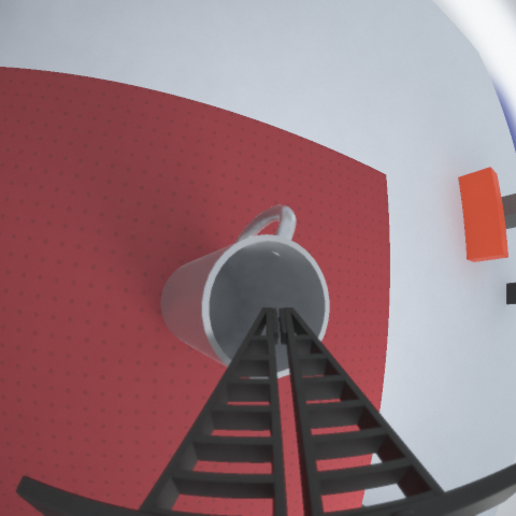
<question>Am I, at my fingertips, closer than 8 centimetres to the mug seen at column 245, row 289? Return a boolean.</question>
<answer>False</answer>
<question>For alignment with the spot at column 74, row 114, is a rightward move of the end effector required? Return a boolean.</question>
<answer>False</answer>
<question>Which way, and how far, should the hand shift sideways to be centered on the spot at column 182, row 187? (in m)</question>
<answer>Left by 0.070 metres.</answer>
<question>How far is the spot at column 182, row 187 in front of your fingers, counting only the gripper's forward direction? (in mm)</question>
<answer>Around 127 millimetres.</answer>
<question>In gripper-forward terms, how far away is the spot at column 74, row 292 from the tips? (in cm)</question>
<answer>Around 5.0 centimetres.</answer>
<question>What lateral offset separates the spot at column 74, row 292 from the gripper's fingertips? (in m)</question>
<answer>Left by 0.140 metres.</answer>
